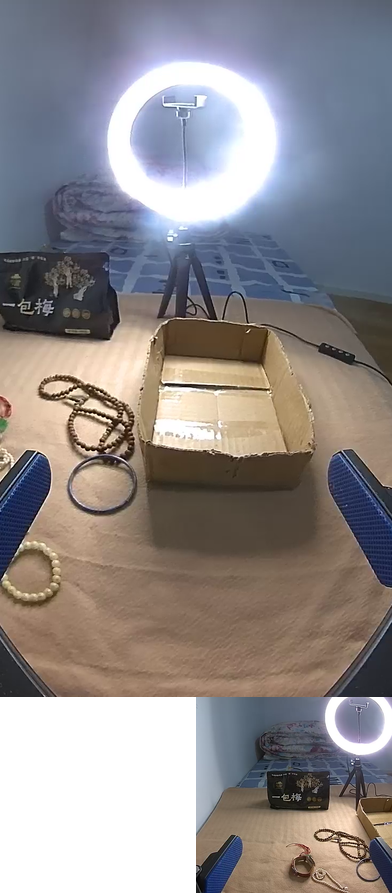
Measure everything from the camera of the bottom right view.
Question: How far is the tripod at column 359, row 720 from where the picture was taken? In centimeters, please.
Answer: roughly 49.1 centimeters

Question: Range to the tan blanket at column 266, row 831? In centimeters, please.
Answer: roughly 48.2 centimeters

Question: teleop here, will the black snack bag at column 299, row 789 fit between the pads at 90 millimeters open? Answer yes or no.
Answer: no

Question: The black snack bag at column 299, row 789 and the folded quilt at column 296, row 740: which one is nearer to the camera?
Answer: the black snack bag

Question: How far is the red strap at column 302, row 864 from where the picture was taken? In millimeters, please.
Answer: roughly 367 millimeters

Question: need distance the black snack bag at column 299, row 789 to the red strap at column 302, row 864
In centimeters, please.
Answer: roughly 29.0 centimeters

